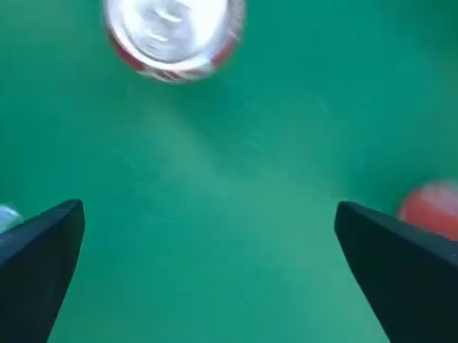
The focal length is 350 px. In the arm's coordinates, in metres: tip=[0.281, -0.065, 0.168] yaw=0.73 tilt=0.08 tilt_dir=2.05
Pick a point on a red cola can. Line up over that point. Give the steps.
Red cola can: pixel (445, 200)
Spot straight below the gripper: (188, 119)
Error right in the picture ≈ 0.203 m
Error up in the picture ≈ -0.061 m
Picture right, in the arm's axes = (cos(yaw), sin(yaw)) = (cos(0.73), sin(0.73)) = (0.745, 0.667)
Picture up, in the arm's axes = (-sin(yaw), cos(yaw)) = (-0.667, 0.745)
Move = error right * picture right + error up * picture up = 0.203 * (0.745, 0.667) + (-0.061) * (-0.667, 0.745) = (0.192, 0.090) m
Target = tip + move = (0.281, -0.065) + (0.192, 0.090) = (0.473, 0.025) m
Length of the move = sqrt(0.192^2 + 0.090^2) = 0.212 m
Lined up before the move (within 0.02 m)? 0.212 >= 0.02, so no
